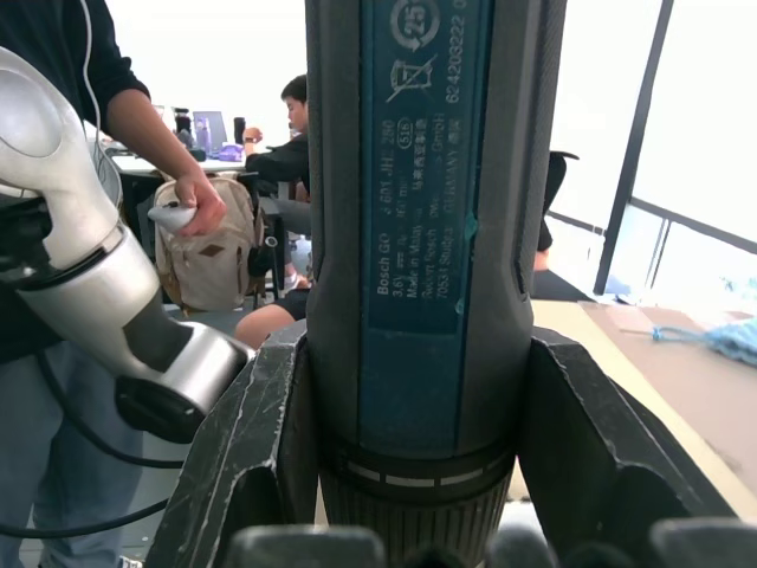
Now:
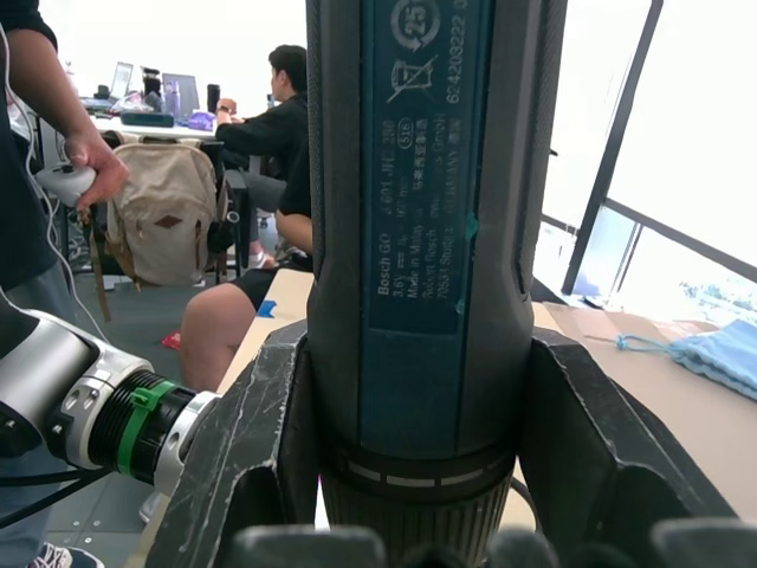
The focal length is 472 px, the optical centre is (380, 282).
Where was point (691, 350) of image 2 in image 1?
[726, 338]
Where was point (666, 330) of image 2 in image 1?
[701, 321]
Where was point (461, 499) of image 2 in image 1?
on the gripper
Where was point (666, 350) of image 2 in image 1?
[702, 339]
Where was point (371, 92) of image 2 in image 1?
on the gripper
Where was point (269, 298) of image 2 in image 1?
hidden
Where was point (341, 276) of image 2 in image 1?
on the gripper
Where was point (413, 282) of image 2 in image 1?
moved
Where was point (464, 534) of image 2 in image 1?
on the gripper
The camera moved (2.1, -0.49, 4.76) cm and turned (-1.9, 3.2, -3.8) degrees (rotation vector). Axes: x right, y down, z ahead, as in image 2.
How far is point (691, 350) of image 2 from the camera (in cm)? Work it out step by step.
Match in image 1: (726, 338)
Lens distortion: small
With the camera's turn undone = (726, 338) rotated by (1.9, -3.2, 3.8) degrees = (682, 341)
Parallax in x = 682 - 691 = -9 px, too small to triangulate
Depth ≈ 57.8 cm
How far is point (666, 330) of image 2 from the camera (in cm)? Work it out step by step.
Match in image 1: (701, 321)
Lens distortion: small
With the camera's turn undone = (701, 321) rotated by (1.9, -3.2, 3.8) degrees = (660, 324)
Parallax in x = 660 - 666 = -6 px, too small to triangulate
Depth ≈ 68.2 cm
